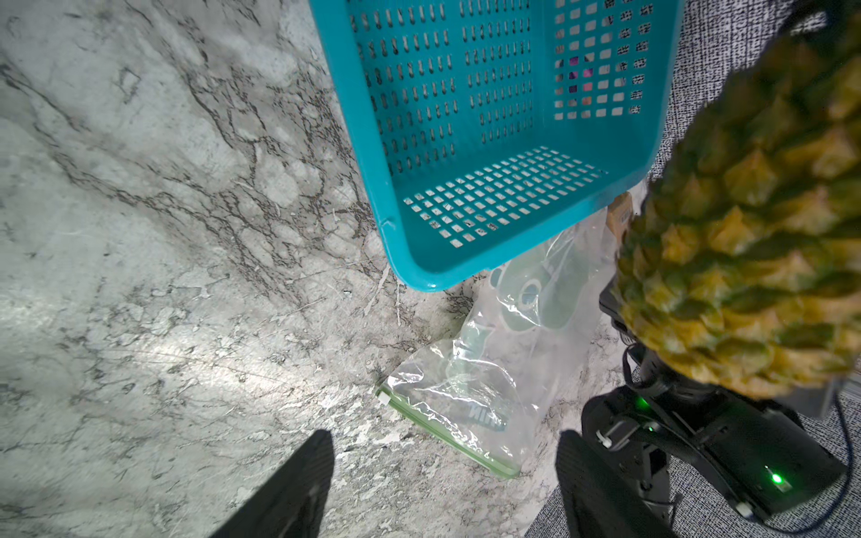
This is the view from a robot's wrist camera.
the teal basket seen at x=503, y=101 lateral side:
right
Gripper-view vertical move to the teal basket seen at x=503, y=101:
up
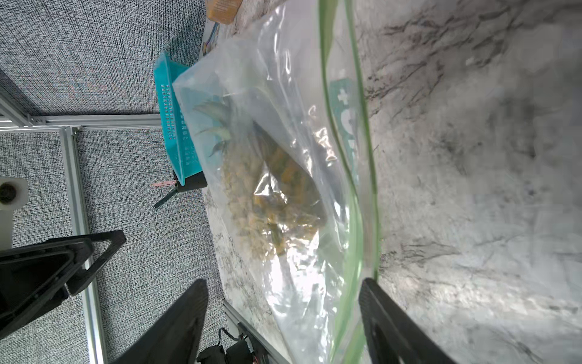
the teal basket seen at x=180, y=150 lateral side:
left
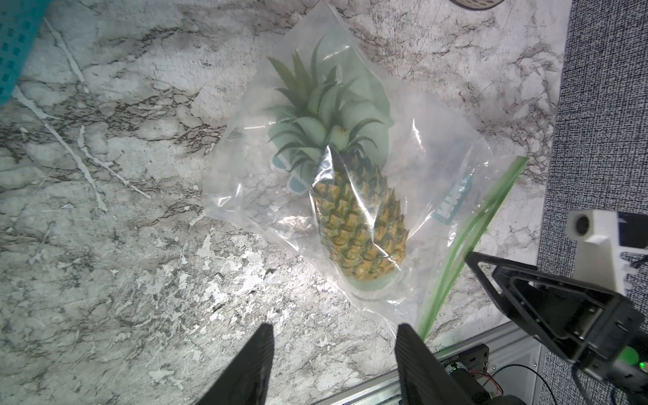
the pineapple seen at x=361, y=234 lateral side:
right
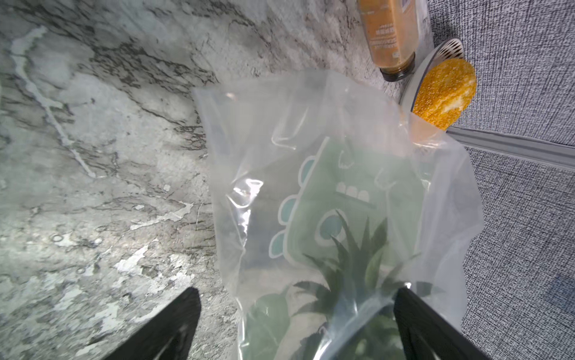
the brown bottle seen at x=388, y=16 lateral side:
right
